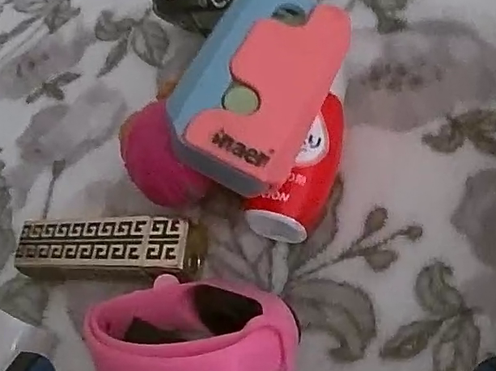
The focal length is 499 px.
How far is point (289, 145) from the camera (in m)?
0.14
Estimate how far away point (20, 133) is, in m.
0.24
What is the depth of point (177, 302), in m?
0.16
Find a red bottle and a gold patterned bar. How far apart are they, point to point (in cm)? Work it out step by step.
Red bottle: at (307, 168), depth ≈ 15.9 cm
Gold patterned bar: at (109, 249), depth ≈ 17.1 cm
Offset across the image ≈ 7.4 cm
Depth offset = 17.1 - 15.9 = 1.2 cm
Distance = √(offset across the image² + depth offset²) = √(7.4² + 1.2²) = 7.5 cm
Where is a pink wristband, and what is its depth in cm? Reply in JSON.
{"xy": [194, 354], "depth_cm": 11.4}
